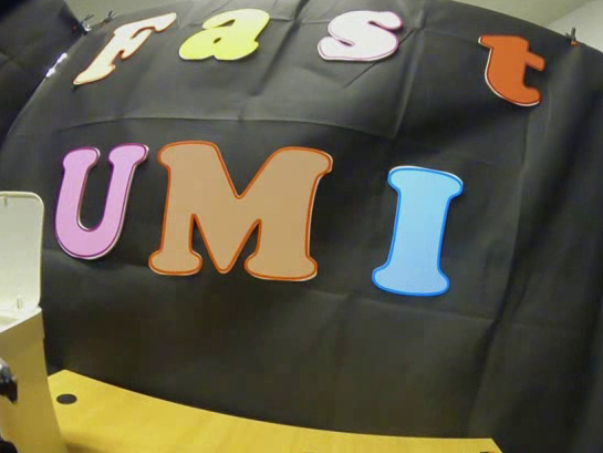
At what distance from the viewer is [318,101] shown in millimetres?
781

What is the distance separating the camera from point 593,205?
26.54 inches

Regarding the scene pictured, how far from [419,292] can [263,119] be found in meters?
0.540

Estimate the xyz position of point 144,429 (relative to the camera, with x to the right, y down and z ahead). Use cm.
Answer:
(-34.2, 40.4, 57.0)

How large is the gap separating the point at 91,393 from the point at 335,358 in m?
0.608

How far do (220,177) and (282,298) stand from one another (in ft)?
1.023

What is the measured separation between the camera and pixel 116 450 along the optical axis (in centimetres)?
47.0

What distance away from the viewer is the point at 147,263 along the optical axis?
2.496ft

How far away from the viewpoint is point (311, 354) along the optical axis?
694 millimetres

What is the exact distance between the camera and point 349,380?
67.8 centimetres

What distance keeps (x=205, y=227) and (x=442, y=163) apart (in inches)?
19.99

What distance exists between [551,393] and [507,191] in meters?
0.551

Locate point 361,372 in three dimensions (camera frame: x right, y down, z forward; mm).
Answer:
(116, 331, 677)

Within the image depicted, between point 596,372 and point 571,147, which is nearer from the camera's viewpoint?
point 596,372

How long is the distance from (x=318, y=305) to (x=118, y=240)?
1.616ft

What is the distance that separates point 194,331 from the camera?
73.0 centimetres

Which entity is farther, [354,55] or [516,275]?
[354,55]

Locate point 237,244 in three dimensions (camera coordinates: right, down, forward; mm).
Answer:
(-128, 34, 732)

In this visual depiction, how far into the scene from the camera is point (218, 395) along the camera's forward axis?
0.708 meters

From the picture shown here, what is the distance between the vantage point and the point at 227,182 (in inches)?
29.61
